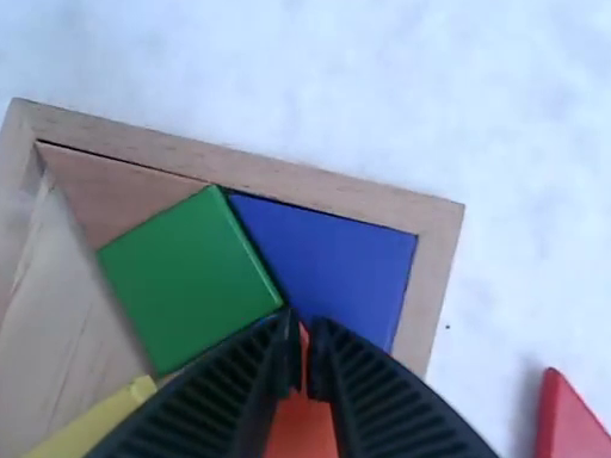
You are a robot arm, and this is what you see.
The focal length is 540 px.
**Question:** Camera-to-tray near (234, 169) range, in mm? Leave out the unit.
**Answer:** 136

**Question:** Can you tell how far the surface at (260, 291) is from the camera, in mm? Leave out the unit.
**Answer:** 131

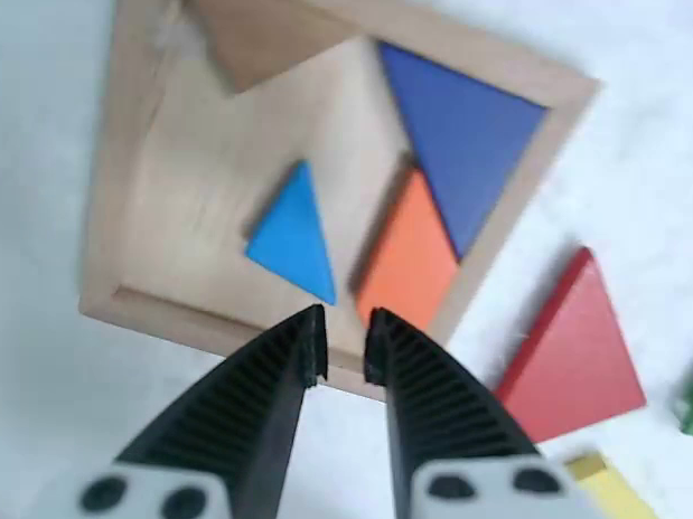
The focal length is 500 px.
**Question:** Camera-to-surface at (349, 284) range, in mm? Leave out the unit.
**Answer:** 165

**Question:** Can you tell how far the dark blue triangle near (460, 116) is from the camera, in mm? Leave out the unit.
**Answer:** 132

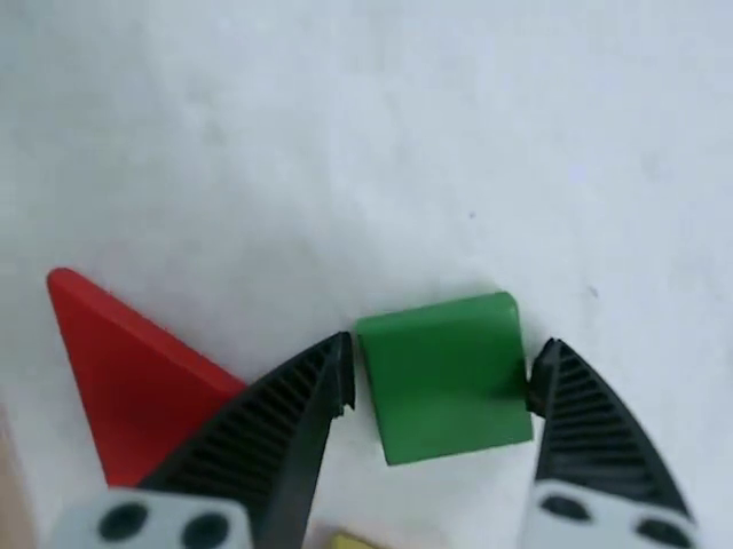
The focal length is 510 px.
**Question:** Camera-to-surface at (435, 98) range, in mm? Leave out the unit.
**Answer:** 110

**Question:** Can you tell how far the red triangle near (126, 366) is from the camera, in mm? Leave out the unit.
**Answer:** 115

